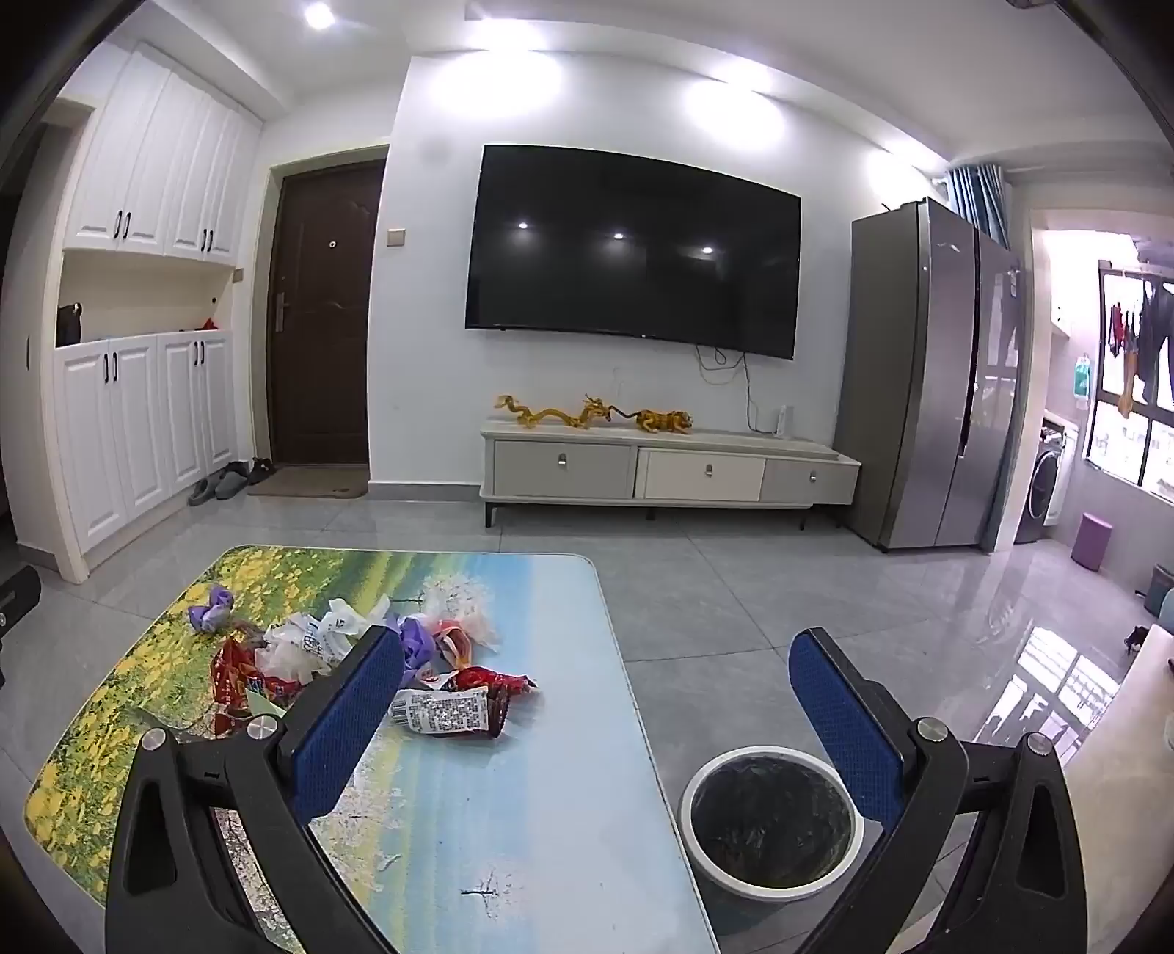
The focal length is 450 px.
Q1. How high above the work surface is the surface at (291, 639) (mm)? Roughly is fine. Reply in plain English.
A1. Relative to the work surface, the height of the surface at (291, 639) is 46 millimeters.

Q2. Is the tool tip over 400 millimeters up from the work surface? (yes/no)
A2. no

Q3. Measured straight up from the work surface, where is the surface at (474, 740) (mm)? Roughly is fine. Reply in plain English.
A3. Measured up from the work surface, the surface at (474, 740) is at 0 millimeters.

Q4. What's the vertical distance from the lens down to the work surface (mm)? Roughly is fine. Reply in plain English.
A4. The lens's height over the work surface is 295 millimeters.

